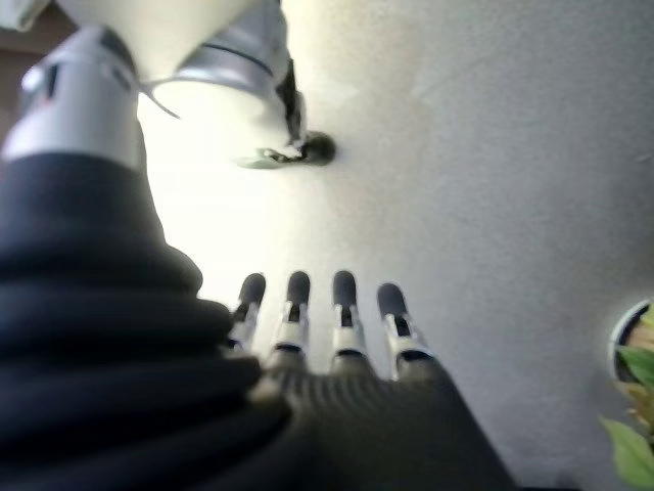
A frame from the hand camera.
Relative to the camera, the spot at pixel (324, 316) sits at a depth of 54 centimetres.
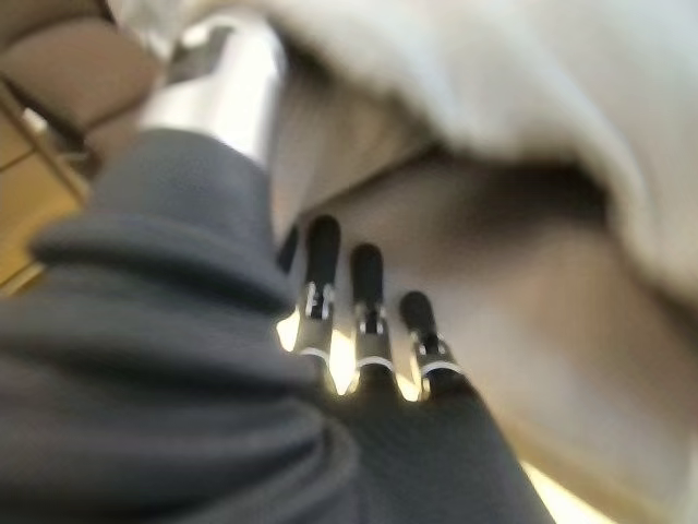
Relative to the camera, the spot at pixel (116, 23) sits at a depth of 50 centimetres.
